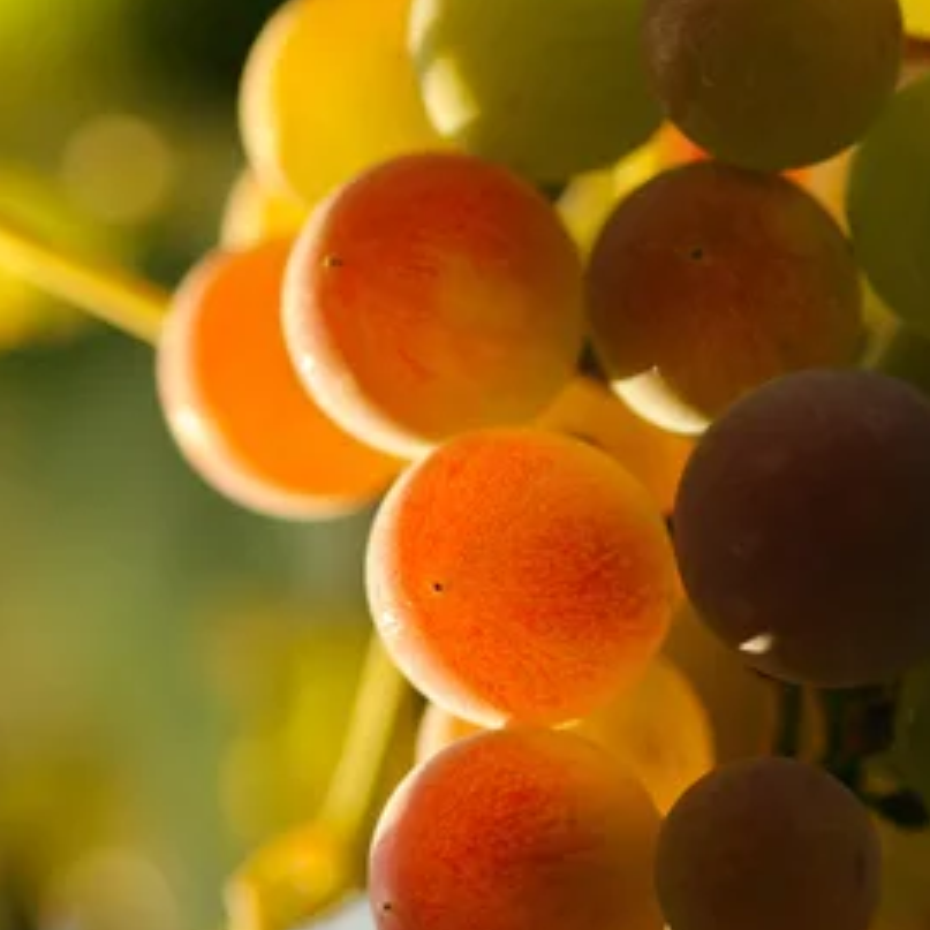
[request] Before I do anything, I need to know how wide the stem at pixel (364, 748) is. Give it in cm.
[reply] 0.3
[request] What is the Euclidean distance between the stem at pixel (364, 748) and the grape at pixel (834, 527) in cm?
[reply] 5.6
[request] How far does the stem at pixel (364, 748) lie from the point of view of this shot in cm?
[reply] 21.4
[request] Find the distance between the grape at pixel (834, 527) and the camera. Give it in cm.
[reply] 16.5
